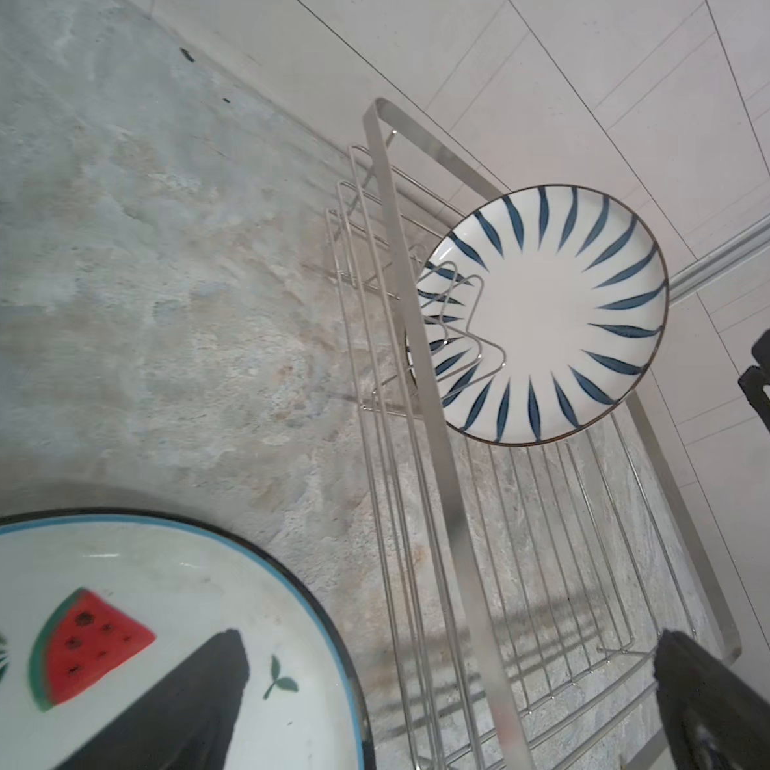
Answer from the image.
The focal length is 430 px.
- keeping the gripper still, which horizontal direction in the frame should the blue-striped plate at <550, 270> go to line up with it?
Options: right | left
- left
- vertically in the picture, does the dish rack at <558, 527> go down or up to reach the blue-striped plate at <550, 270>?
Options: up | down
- up
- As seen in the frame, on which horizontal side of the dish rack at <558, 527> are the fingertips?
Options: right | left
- left
